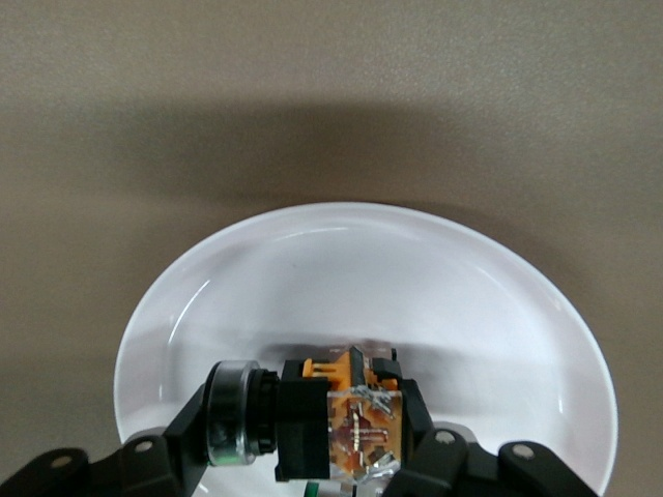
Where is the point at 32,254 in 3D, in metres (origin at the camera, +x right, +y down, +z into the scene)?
(-0.122, 0.002, 0.161)

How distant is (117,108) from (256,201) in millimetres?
58

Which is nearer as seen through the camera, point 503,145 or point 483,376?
point 503,145

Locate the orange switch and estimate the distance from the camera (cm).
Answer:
(342, 415), 12.4 cm

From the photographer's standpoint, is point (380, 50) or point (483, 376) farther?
point (483, 376)

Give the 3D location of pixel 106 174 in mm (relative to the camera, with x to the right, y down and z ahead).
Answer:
(-84, -28, 147)

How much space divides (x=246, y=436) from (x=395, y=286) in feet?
0.228

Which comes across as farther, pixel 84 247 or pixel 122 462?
pixel 84 247

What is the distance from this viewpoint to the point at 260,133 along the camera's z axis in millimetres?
137

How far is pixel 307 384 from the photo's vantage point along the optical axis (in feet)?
0.416

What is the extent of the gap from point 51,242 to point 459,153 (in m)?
0.159

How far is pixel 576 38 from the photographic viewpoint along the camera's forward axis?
11.8 centimetres

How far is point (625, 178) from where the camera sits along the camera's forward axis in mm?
128

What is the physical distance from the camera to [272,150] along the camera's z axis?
0.454ft

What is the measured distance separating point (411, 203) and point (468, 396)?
3.11 inches

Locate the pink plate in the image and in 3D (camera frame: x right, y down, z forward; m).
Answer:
(362, 269), at (0.010, 0.007, 0.143)

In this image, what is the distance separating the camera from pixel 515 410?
0.505ft

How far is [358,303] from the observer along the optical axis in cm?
14.8

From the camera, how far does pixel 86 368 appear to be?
0.577ft
